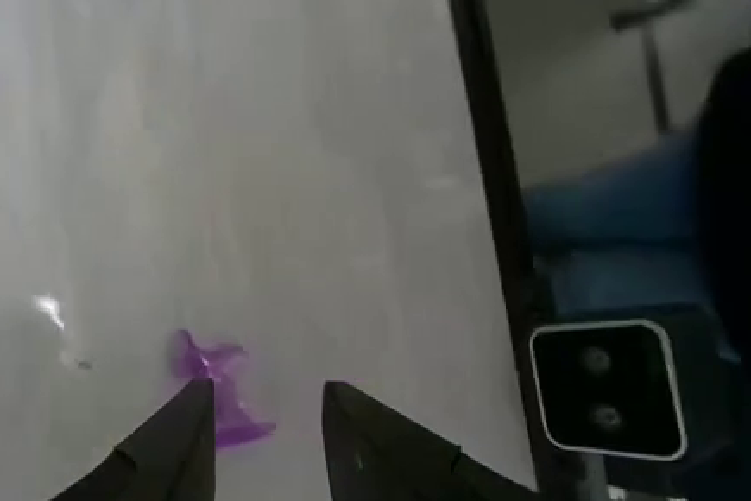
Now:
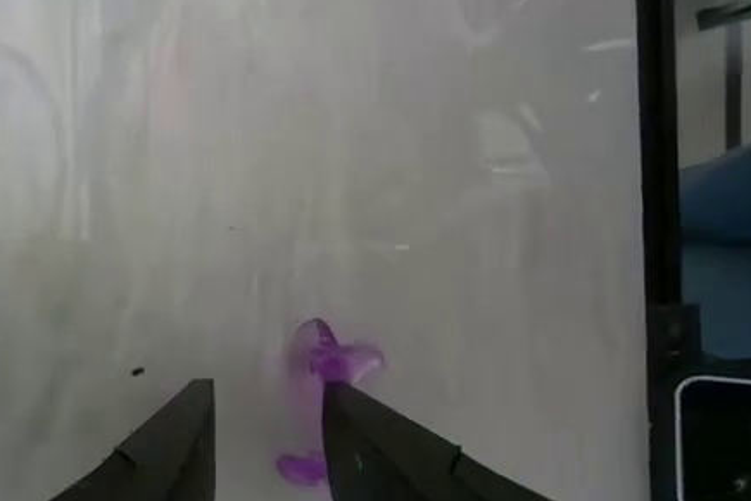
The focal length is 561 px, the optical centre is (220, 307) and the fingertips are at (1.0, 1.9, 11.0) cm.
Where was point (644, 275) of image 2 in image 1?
[498, 262]
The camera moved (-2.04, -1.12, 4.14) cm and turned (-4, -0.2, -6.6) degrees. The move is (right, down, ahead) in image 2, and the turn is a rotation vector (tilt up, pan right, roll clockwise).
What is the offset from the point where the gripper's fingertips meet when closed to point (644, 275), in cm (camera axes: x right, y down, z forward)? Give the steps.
Same point in image 1: (498, 262)
Lens distortion: small
Corrected for the turn = (498, 262) rotated by (4, 0.2, 6.6) degrees = (508, 255)
Shift in x = 508 - 644 = -136 px
Pixels from centre = 508 - 220 = 288 px
Depth = (focal length · move right - pixels from centre · move ahead) / shift = (561 · (-2.04) - 288 · 4.14) / (-136) = (-1144.44 - 1192.32) / (-136) = -2336.76 / (-136) = 17.2 cm
Right of the camera ≈ 13.2 cm
Down from the camera ≈ -1.0 cm
From the fingertips = (right, down, depth) - fingertips = (13.2, -1.0, 17.2) - (1.0, 1.9, 11.0) = (12.2, -2.9, 6.2) cm
Would closing now pinch that exact spot? no
